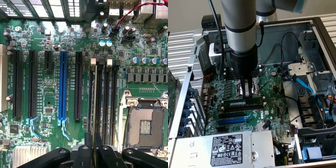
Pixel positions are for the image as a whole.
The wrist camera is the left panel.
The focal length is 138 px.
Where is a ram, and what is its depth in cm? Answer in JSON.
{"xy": [92, 104], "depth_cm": 19.0}
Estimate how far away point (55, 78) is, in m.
0.190
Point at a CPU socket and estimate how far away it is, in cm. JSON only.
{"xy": [146, 126], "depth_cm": 19.2}
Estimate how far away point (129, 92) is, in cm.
19.1
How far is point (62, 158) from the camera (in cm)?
8.7
